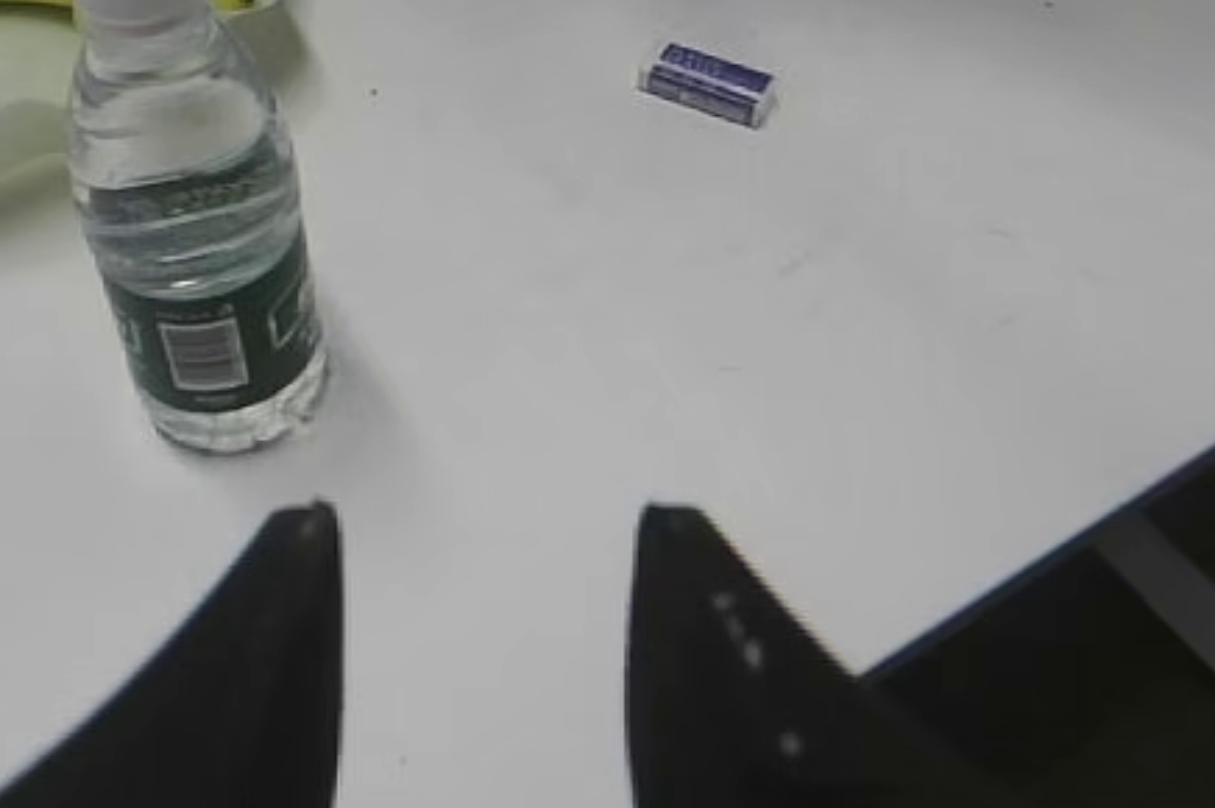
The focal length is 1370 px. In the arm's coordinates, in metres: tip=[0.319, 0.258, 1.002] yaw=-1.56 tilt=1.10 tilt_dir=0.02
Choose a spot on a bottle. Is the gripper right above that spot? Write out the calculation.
Bottle: pixel (182, 168)
Where the gripper would land: below the image
Offset right in the image ~ -0.071 m
Offset up in the image ~ 0.176 m
Image right, in the arm's axes = (cos(yaw), sin(yaw)) = (cos(-1.56), sin(-1.56)) = (0.011, -1.000)
Image up, in the arm's axes = (-sin(yaw), cos(yaw)) = (1.000, 0.011)
Move = offset right * image right + offset up * image up = -0.071 * (0.011, -1.000) + 0.176 * (1.000, 0.011) = (0.175, 0.073) m
New position = tip + move = (0.319, 0.258) + (0.175, 0.073) = (0.494, 0.331) m
Distance to move = sqrt(0.175**2 + 0.073**2) = 0.190 m
Lined up (within 0.02 m)? 0.190 >= 0.02, so no
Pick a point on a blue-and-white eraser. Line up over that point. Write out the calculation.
Blue-and-white eraser: pixel (684, 76)
Where the gripper would land: below the image
Offset right in the image ~ 0.077 m
Offset up in the image ~ 0.333 m
Image right, in the arm's axes = (cos(yaw), sin(yaw)) = (cos(-1.56), sin(-1.56)) = (0.011, -1.000)
Image up, in the arm's axes = (-sin(yaw), cos(yaw)) = (1.000, 0.011)
Move = offset right * image right + offset up * image up = 0.077 * (0.011, -1.000) + 0.333 * (1.000, 0.011) = (0.334, -0.073) m
New position = tip + move = (0.319, 0.258) + (0.334, -0.073) = (0.653, 0.185) m
Distance to move = sqrt(0.334**2 + (-0.073)**2) = 0.342 m
Lined up to begin with (within 0.02 m)? 0.342 >= 0.02, so no
